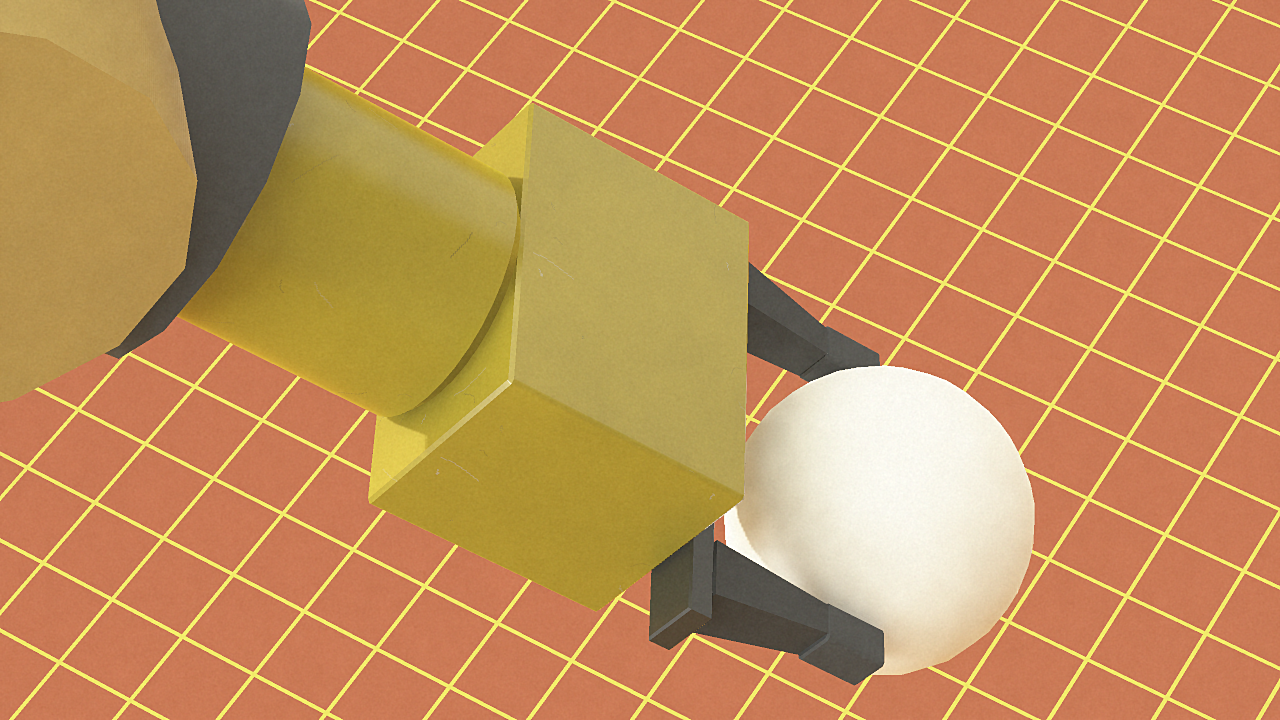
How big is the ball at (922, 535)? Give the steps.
Real size ≈ 6.5 cm
Edge pixels: (776, 405), (1005, 610)
Size in the image = sqrt((1005 - 776)^2 + (610 - 405)^2) = 307 px
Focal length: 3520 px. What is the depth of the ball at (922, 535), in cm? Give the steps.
Depth = focal length * real size / size in the image = 3520 * 6.5 / 307 = 74.5 cm
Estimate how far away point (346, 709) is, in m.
0.977
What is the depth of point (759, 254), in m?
1.074
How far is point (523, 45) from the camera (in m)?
1.130
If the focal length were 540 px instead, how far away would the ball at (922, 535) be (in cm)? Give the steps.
Depth = focal length * real size / size in the image = 540 * 6.5 / 307 = 11.4 cm
